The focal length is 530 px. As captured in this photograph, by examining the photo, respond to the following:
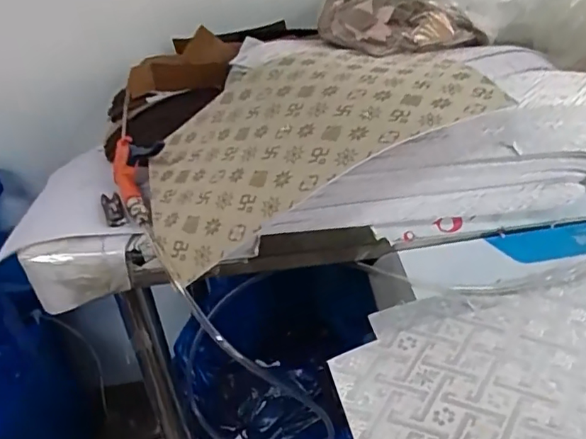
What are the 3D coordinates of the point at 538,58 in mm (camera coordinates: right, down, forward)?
(366, -241, 777)

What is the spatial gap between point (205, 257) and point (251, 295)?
1.367ft

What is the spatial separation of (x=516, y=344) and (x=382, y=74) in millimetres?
327

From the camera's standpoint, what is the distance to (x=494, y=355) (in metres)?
0.453

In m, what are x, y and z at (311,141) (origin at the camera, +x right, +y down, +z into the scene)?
(0.020, -0.082, 0.564)

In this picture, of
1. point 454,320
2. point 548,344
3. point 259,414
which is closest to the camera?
point 548,344

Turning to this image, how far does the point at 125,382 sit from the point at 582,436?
1.158 meters

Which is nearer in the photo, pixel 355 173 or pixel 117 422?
pixel 355 173

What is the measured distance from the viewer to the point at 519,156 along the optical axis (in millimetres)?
571

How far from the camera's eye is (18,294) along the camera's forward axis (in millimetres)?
1061

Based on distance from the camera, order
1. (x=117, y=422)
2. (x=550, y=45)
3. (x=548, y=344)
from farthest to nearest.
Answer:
1. (x=117, y=422)
2. (x=550, y=45)
3. (x=548, y=344)

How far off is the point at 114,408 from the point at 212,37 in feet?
3.213

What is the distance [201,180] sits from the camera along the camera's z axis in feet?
2.041

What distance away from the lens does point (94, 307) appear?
121.7 centimetres

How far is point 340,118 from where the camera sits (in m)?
0.568

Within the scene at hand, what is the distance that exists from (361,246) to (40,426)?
32.64 inches

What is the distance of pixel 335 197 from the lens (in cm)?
58.4

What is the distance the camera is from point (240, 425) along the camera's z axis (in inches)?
37.64

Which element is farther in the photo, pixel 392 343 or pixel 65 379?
pixel 65 379

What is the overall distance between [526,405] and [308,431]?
2.002ft

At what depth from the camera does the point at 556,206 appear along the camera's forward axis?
603mm

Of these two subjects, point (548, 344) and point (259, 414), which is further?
point (259, 414)

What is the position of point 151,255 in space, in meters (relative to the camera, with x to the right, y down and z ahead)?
(-0.156, 0.040, 0.602)
